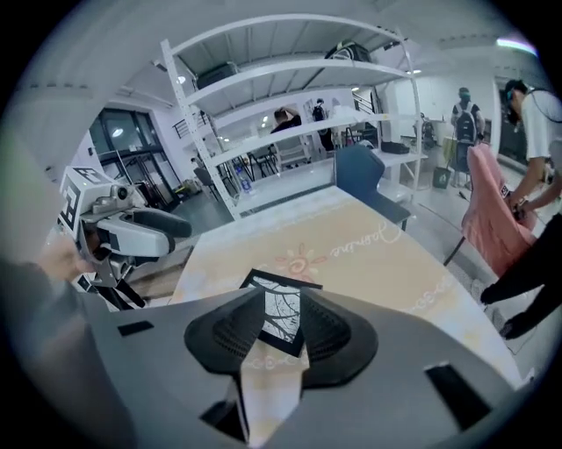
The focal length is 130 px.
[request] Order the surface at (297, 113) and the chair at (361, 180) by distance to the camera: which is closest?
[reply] chair at (361, 180)
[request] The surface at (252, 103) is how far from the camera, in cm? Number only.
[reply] 102.3
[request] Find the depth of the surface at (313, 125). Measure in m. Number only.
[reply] 0.730
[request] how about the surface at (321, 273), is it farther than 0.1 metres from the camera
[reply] Yes
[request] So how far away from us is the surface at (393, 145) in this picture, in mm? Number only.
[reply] 1061
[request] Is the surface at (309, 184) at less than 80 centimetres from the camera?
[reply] No
